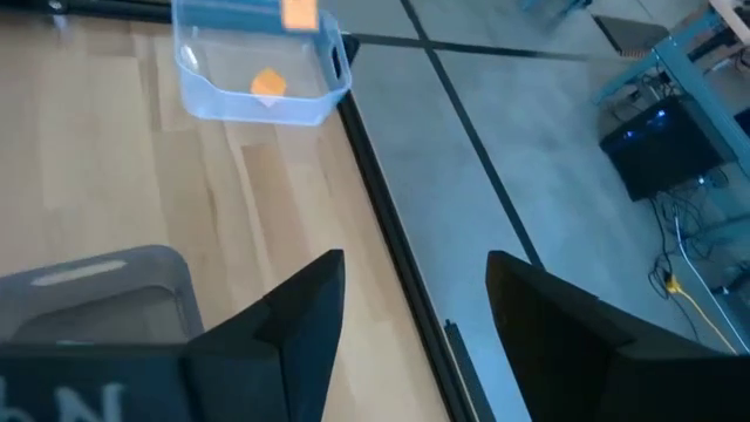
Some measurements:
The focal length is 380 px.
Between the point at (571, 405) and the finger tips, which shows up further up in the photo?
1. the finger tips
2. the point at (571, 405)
1
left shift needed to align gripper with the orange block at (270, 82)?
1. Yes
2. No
1
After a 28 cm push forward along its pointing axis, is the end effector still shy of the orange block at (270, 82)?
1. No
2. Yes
2
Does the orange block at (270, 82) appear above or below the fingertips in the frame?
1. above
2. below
1
